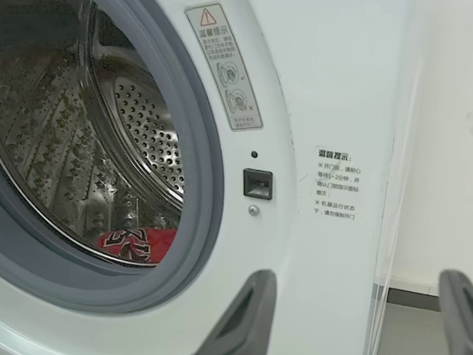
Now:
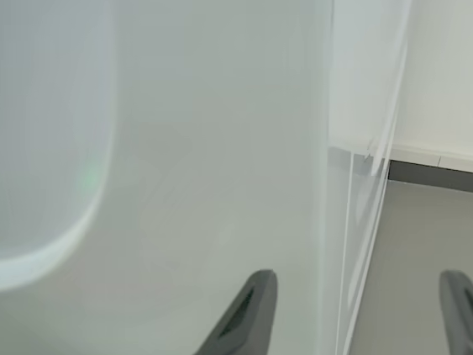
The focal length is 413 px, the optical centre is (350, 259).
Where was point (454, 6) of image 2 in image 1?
[434, 185]
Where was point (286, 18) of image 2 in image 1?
[358, 276]
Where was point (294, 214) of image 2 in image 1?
[350, 347]
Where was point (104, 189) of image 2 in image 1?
hidden
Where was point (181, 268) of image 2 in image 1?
out of view
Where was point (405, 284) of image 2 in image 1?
out of view
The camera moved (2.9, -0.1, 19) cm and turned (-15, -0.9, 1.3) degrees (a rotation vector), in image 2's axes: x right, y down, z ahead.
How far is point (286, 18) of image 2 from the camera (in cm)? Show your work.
In image 1: (358, 276)
Lens distortion: small
Corrected for the turn = (358, 276) rotated by (15, 0.9, -1.3) degrees = (364, 166)
Disparity in y = 166 - 18 = 148 px
Pixels from centre = 166 - 259 = -93 px
Depth = (focal length × move down - pixels from centre × move ahead) / disparity = (413 × (-0.1) - (-93) × 19) / 148 = (-41.3 - (-1767)) / 148 = 1725.7 / 148 = 11.7 cm
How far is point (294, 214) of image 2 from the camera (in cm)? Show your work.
In image 1: (350, 347)
Lens distortion: small
Corrected for the turn = (350, 347) rotated by (15, 0.9, -1.3) degrees = (357, 237)
Disparity in x = 357 - 294 = 63 px
Pixels from centre = 357 - 350 = 7 px
Depth = (focal length × move right - pixels from centre × move ahead) / disparity = (413 × 2.9 - 7 × 19) / 63 = (1197.7 - 133) / 63 = 1064.7 / 63 = 16.9 cm
